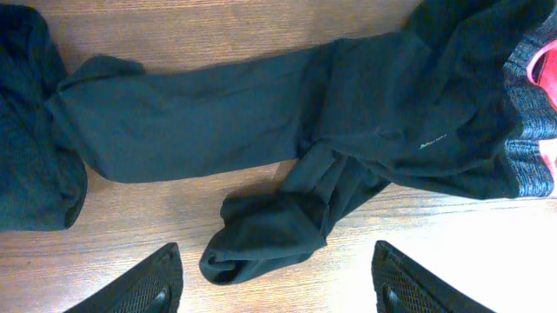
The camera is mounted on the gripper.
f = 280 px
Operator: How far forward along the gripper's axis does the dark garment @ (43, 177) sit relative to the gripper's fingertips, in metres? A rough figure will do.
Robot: 0.16
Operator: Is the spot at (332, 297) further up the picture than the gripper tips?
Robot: no
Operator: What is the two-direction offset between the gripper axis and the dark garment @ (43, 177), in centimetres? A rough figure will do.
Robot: left: 22, down: 6
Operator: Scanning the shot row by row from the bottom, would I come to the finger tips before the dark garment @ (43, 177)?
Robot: yes
